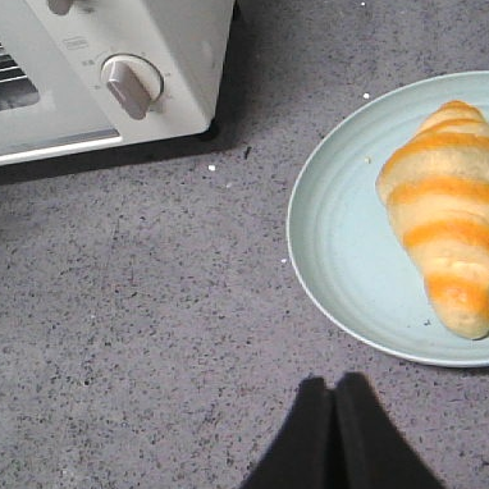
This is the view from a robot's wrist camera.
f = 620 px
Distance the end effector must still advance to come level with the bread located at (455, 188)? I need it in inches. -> 8 inches
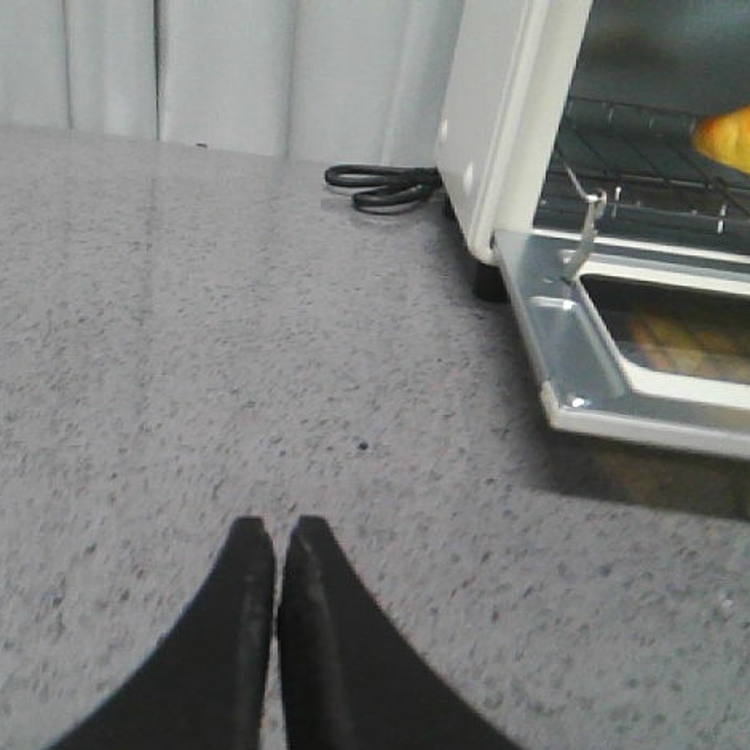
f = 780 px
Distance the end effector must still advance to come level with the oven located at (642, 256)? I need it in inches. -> 10 inches
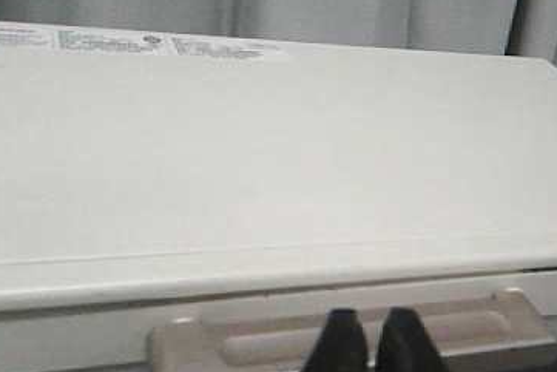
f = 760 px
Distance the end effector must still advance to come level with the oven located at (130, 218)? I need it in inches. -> 5 inches
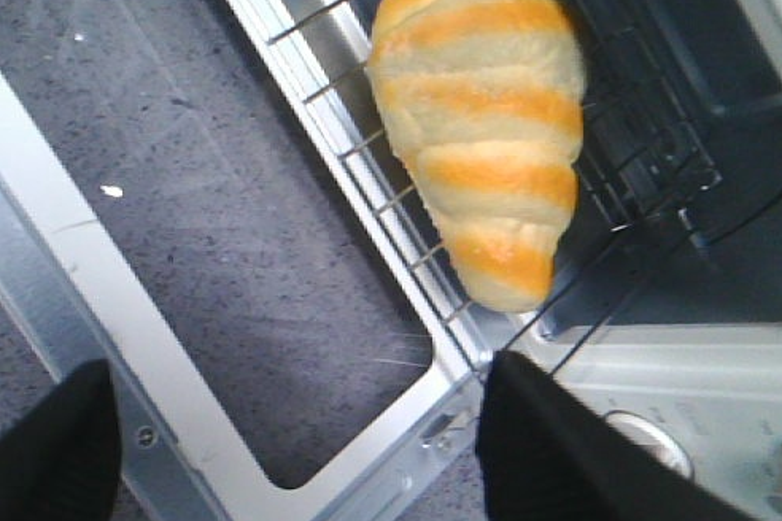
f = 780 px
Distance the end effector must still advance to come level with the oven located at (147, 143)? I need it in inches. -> 8 inches
